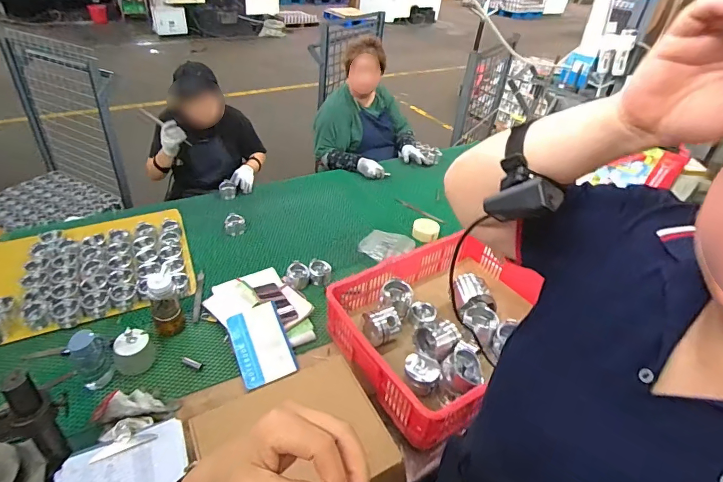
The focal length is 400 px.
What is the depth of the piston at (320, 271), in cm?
127.4
